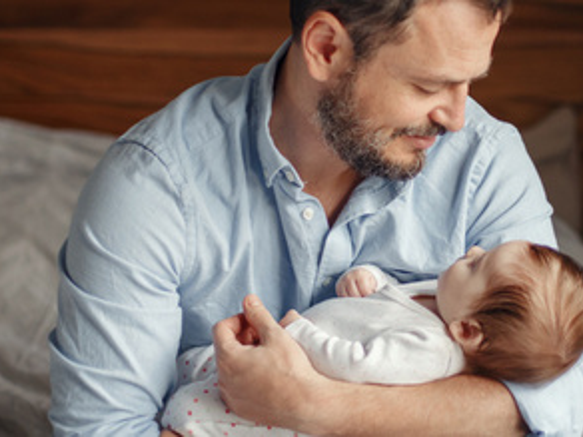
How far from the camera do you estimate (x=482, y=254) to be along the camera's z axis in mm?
1401

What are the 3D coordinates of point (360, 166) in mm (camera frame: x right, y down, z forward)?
(75, -56, 1414)

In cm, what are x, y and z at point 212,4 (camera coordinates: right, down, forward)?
(-17, -46, 281)

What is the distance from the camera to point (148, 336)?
1.38m

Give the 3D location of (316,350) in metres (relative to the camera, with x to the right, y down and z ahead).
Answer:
(0.03, 0.14, 1.34)

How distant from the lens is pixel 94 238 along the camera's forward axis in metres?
1.37

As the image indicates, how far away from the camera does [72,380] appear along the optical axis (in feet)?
4.49

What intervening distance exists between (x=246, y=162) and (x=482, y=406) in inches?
14.9

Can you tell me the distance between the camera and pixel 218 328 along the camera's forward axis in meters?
1.35

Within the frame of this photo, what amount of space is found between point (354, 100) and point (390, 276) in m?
0.24

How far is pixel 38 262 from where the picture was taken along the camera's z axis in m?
2.37

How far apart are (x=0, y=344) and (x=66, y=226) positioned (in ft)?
1.09

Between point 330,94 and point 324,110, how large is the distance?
20mm

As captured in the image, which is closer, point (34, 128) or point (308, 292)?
point (308, 292)

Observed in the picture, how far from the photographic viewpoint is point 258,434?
1.36 metres

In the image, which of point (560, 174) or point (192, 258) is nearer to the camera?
point (192, 258)

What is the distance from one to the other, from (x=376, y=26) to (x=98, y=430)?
50cm

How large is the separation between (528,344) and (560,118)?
1.43 metres

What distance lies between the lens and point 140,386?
138 centimetres

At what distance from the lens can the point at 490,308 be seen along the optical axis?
4.35 feet
